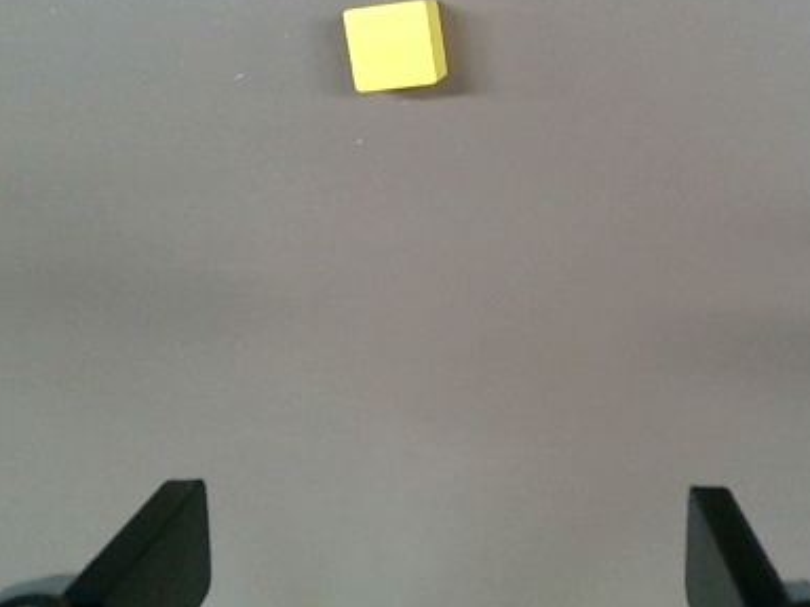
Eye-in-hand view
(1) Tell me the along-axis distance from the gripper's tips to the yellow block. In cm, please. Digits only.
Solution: 33.3
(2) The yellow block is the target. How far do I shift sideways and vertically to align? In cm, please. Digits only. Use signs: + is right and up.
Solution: -5.4, +12.3
